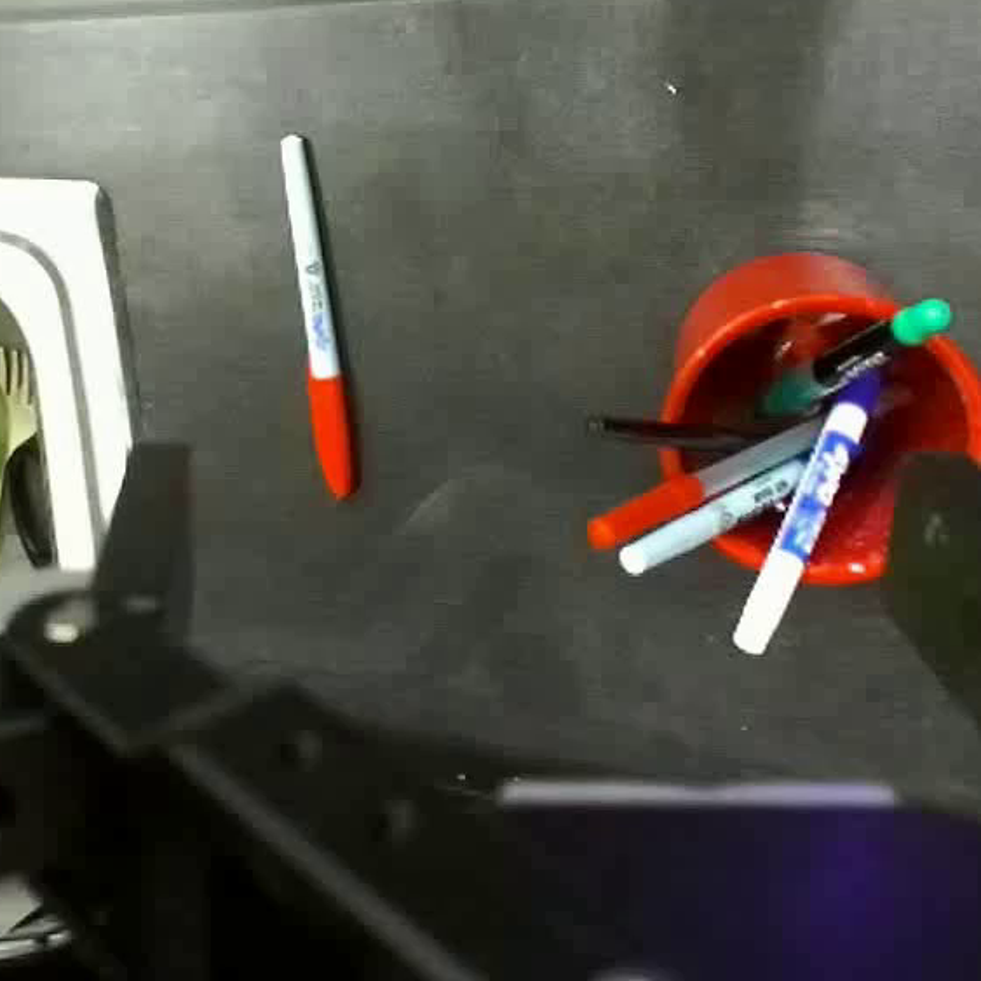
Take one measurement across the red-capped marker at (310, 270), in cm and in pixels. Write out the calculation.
Real span ≈ 14.3 cm
Opposite edges: (293, 134), (340, 497)
Span in the image = sqrt((340 - 293)^2 + (497 - 134)^2) = 366 px
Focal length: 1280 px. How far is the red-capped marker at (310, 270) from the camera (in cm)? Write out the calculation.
Depth = focal length * real span / span in the image = 1280 * 14.3 / 366 = 50.0 cm
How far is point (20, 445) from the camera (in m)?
0.644
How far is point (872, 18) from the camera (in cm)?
41.4
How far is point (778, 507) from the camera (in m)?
0.406
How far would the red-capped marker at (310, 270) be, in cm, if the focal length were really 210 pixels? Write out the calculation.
Depth = focal length * real span / span in the image = 210 * 14.3 / 366 = 8.2 cm
